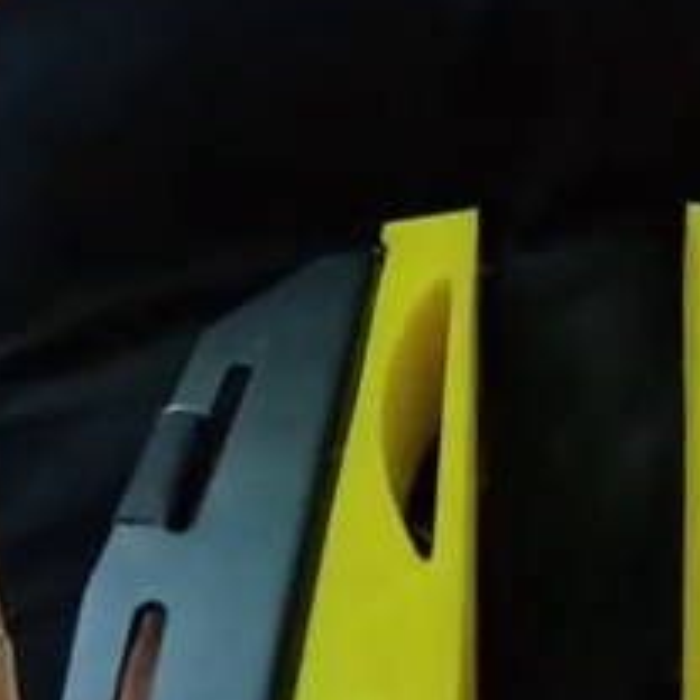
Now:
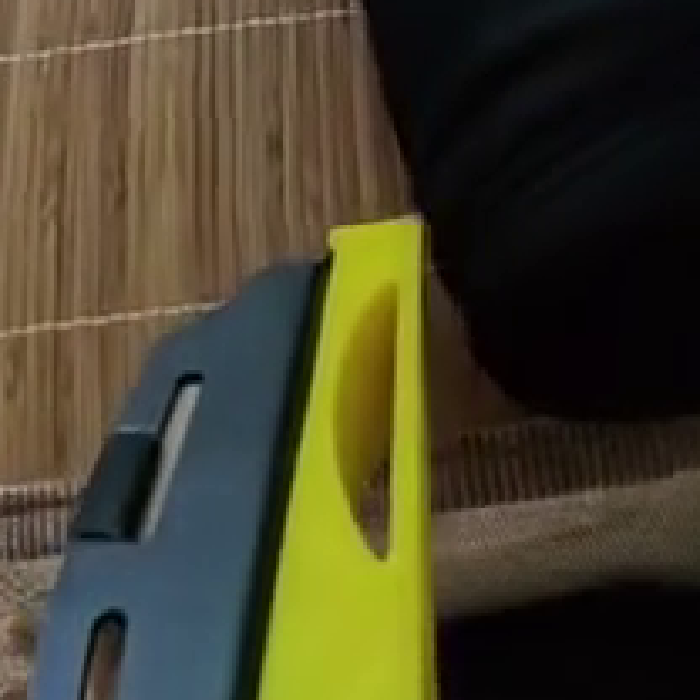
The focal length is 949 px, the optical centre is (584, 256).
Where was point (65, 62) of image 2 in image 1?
out of view
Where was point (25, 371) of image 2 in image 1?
out of view
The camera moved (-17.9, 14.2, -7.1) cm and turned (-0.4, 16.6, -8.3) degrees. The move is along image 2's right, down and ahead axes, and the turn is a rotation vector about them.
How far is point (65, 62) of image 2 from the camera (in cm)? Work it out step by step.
Same point in image 1: out of view, so can't triangulate
Estimated depth: about 22.9 cm
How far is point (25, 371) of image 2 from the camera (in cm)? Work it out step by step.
Same point in image 1: out of view, so can't triangulate
Estimated depth: about 20.2 cm
